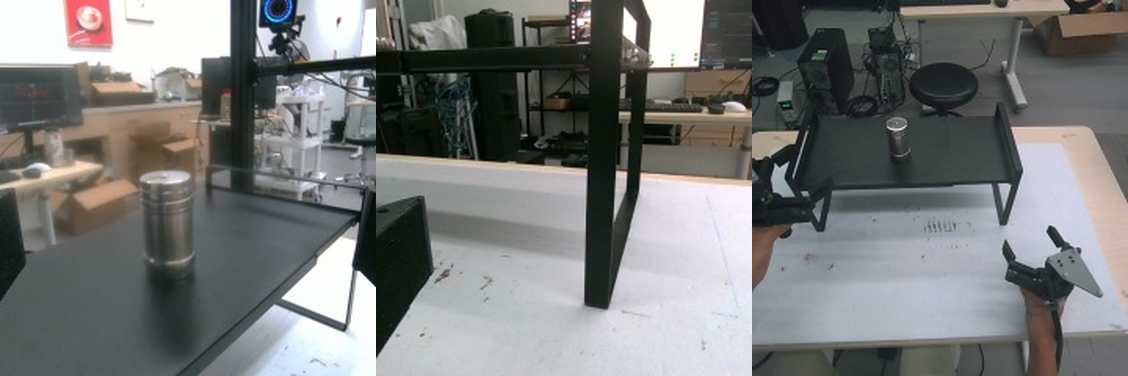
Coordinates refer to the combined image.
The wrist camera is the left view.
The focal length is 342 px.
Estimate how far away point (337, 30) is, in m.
5.304
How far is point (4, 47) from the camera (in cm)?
272.9
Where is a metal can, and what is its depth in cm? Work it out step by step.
Pixel: (166, 225)
Edges: (144, 223), (192, 223)
Apparent size = 192 − 144 = 48 px
Actual size ≈ 3.6 cm
Depth = focal length × actual size / apparent size = 342 × 3.6 / 48 = 25.7 cm
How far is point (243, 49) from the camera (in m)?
1.396
